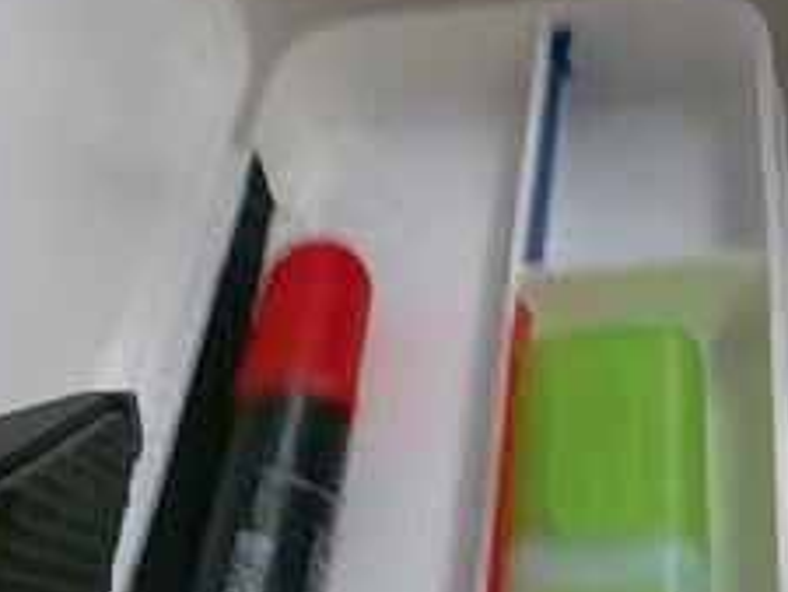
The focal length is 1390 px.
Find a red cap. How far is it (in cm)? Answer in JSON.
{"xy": [309, 338], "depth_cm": 19.4}
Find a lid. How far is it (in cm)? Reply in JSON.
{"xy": [611, 418], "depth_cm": 18.3}
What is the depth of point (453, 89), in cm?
23.7
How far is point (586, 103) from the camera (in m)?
0.226
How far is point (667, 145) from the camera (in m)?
0.217
